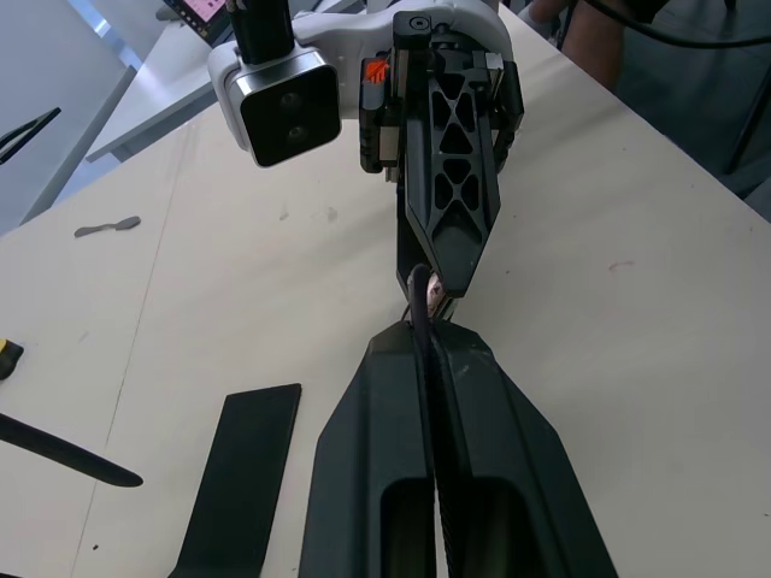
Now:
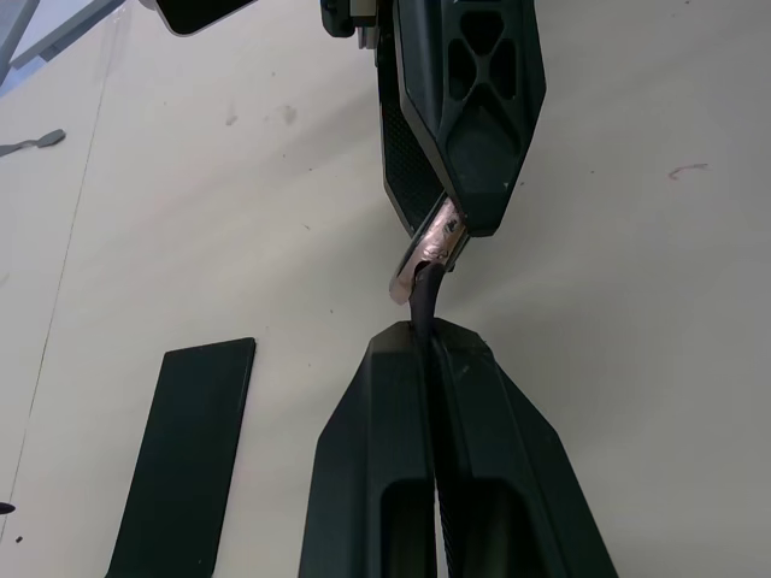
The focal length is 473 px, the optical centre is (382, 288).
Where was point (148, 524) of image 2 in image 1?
[210, 528]
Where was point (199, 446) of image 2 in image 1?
[253, 466]
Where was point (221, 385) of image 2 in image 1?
[272, 420]
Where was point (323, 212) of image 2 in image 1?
[357, 290]
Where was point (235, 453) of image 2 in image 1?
[283, 471]
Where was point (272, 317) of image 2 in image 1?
[315, 369]
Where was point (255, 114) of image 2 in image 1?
[304, 213]
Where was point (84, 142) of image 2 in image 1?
[156, 228]
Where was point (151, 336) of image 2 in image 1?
[213, 384]
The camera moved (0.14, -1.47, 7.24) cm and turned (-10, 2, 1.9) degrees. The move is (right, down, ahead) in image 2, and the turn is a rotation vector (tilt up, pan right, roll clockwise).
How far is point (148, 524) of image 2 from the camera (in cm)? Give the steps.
In image 1: (210, 528)
Lens distortion: small
Corrected for the turn = (210, 528) rotated by (10, -2, -1.9) degrees = (210, 439)
Disparity in y = 439 - 524 = -85 px
Pixels from centre = 439 - 288 = 151 px
Depth = (focal length × move down - pixels from centre × move ahead) / disparity = (473 × (-1.47) - 151 × 7.24) / (-85) = (-695.31 - 1093.24) / (-85) = -1788.55 / (-85) = 21.0 cm
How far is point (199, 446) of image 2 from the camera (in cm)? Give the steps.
In image 1: (253, 466)
Lens distortion: small
Corrected for the turn = (253, 466) rotated by (10, -2, -1.9) degrees = (246, 382)
Disparity in y = 382 - 446 = -64 px
Pixels from centre = 382 - 288 = 94 px
Depth = (focal length × move down - pixels from centre × move ahead) / disparity = (473 × (-1.47) - 94 × 7.24) / (-64) = (-695.31 - 680.56) / (-64) = -1375.87 / (-64) = 21.5 cm
